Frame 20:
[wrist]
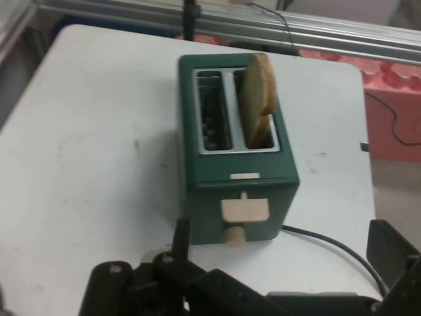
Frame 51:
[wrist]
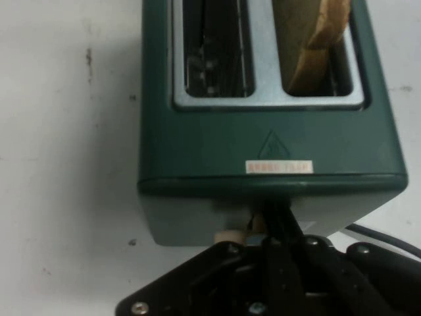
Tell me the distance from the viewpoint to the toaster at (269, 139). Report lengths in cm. around 19.0 centimeters
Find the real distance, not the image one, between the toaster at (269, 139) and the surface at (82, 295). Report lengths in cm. around 20.8 centimeters
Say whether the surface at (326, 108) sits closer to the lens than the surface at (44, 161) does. yep
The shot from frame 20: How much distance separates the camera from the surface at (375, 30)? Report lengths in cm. around 86.4 centimeters
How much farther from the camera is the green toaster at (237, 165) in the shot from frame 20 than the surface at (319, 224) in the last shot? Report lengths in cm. 19.1 centimeters
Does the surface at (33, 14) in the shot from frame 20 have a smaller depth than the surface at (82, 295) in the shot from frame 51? nope
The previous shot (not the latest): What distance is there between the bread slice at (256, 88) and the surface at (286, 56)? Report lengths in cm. around 36.5 centimeters
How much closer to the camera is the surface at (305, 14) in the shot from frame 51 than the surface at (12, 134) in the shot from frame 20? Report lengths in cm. 44.0 centimeters
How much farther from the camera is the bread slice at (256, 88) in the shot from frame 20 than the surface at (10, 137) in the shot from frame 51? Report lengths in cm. 10.8 centimeters
